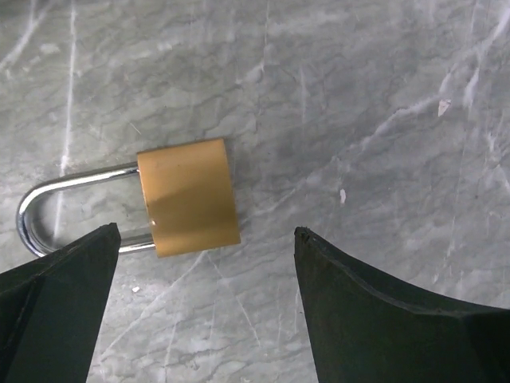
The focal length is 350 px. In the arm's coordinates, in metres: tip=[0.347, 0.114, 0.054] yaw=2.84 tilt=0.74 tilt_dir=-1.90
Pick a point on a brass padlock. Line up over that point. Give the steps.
Brass padlock: at (187, 197)
Spot straight below the gripper: (205, 218)
Offset right in the picture ≈ -0.010 m
Offset up in the picture ≈ 0.011 m
Picture right, in the arm's axes = (cos(yaw), sin(yaw)) = (cos(2.84), sin(2.84)) = (-0.955, 0.297)
Picture up, in the arm's axes = (-sin(yaw), cos(yaw)) = (-0.297, -0.955)
Move = offset right * picture right + offset up * picture up = -0.010 * (-0.955, 0.297) + 0.011 * (-0.297, -0.955) = (0.006, -0.013) m
Target = tip + move = (0.347, 0.114) + (0.006, -0.013) = (0.353, 0.101) m
Distance to move = sqrt(0.006^2 + (-0.013)^2) = 0.014 m
Already lined up (within 0.02 m)? 0.014 < 0.02, so yes
